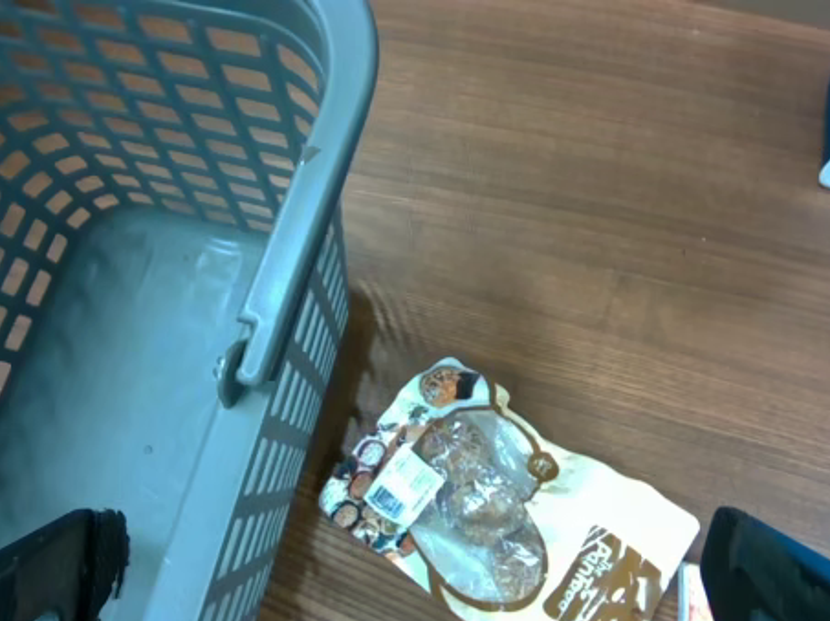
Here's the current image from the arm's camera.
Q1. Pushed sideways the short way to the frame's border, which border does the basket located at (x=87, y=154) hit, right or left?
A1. left

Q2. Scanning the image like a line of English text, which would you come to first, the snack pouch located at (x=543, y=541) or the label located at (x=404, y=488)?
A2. the label

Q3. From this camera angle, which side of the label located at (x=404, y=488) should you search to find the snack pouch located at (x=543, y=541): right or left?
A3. right

